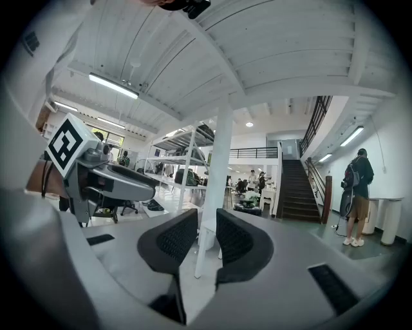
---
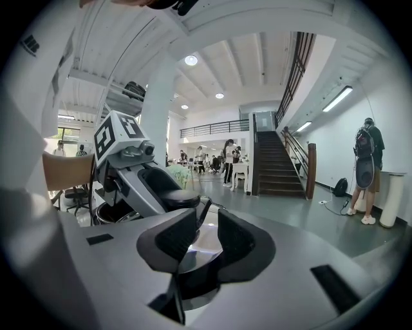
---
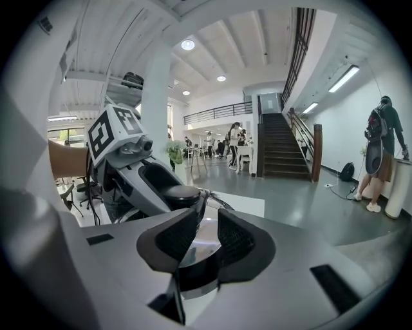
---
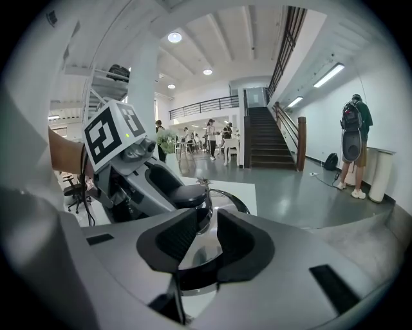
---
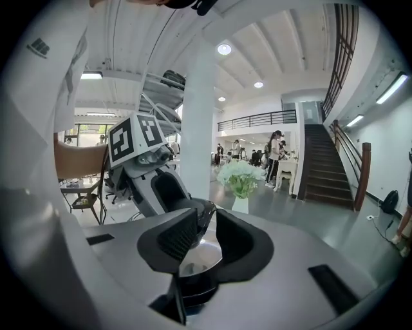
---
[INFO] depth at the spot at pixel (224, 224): 0.09 m
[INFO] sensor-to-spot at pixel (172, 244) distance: 0.06 m
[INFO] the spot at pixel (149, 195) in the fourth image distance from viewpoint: 0.11 m
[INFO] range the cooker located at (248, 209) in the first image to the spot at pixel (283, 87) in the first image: 1.83 m
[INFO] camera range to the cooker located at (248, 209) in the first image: 0.72 m
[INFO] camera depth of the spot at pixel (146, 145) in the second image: 0.16 m
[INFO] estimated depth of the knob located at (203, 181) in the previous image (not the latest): 0.49 m
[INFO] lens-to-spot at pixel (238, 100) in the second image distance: 6.13 m
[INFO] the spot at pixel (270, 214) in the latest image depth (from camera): 1.29 m
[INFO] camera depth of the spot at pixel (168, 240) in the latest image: 0.06 m
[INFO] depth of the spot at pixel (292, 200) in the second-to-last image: 1.01 m
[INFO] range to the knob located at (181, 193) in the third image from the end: 0.14 m
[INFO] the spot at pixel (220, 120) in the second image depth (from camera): 6.88 m
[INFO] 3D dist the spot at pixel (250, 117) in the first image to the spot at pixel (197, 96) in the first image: 6.51 m
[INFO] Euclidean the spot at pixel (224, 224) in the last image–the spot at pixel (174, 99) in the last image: 1.57 m
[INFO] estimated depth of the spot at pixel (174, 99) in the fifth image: 1.23 m
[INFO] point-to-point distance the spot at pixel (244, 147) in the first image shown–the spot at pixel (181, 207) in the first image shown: 7.45 m
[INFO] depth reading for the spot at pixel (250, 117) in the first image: 7.01 m
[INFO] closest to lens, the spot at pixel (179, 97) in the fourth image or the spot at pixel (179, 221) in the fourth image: the spot at pixel (179, 221) in the fourth image
